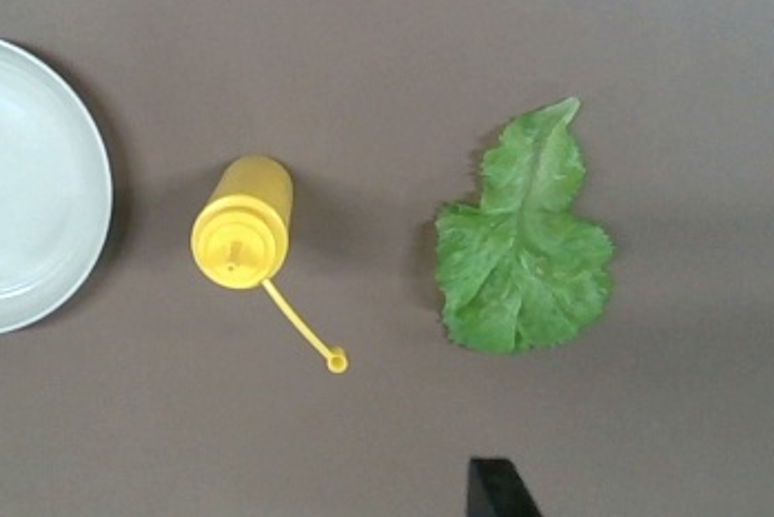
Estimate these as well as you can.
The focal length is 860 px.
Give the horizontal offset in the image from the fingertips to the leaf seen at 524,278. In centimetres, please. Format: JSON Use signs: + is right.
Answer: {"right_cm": 16.9}
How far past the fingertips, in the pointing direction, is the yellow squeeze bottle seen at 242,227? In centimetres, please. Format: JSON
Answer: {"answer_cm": 24.9}
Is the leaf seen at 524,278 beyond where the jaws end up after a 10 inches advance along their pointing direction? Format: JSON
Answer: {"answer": true}
